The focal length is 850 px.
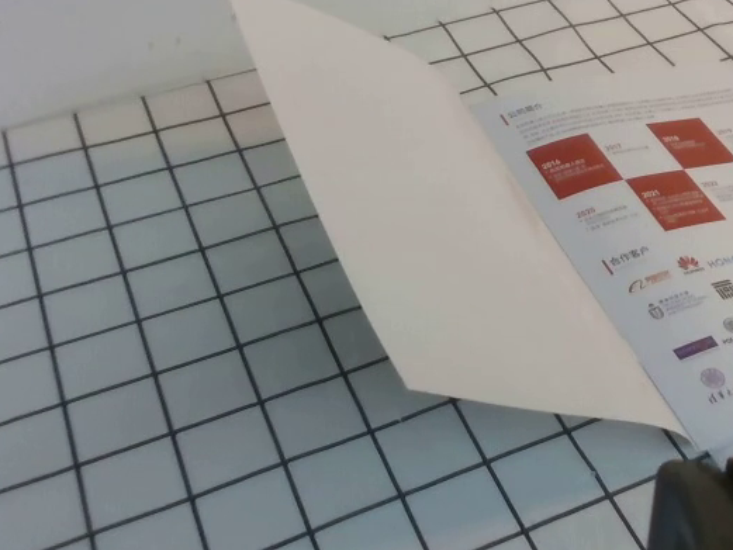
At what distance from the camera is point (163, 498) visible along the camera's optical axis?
431 mm

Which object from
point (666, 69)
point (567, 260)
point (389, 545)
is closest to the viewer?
point (389, 545)

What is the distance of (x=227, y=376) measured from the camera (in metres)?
0.477

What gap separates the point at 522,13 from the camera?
684mm

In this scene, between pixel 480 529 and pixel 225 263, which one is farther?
pixel 225 263

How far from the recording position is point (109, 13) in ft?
1.900

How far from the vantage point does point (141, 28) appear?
0.597 meters

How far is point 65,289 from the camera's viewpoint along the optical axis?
520 mm

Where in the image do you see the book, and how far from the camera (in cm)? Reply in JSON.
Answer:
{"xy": [673, 241], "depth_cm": 52.3}

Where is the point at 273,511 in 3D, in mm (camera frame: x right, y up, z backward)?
(-47, -119, -425)

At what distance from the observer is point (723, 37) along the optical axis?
2.167 feet

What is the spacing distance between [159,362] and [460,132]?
24.4 cm

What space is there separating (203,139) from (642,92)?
0.316 m

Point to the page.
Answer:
(434,228)

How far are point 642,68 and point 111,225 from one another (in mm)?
397

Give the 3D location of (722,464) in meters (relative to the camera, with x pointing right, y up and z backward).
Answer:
(0.182, -0.097, -0.430)

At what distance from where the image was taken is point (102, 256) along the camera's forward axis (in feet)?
1.758

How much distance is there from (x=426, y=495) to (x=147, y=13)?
37.7 centimetres

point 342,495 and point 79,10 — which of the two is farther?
point 79,10
